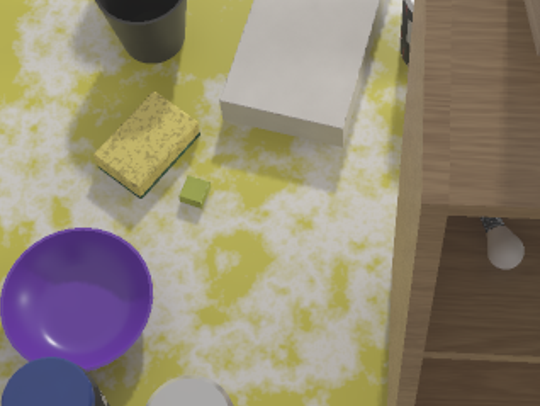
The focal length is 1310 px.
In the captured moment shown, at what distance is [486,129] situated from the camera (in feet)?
1.84

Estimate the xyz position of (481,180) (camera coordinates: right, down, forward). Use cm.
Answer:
(8.9, -0.9, 55.0)

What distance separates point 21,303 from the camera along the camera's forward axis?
119.9cm

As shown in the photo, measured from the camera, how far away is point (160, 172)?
1247 millimetres

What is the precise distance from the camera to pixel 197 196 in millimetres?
1234

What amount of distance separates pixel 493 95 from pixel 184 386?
0.56m

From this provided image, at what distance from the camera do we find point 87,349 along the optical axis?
3.905 feet

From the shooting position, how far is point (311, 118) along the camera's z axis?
1231mm

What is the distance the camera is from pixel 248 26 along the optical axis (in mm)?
1274

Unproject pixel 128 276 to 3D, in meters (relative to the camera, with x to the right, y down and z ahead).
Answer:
(-0.129, 0.066, 1.207)

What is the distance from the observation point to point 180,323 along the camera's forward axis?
3.937ft
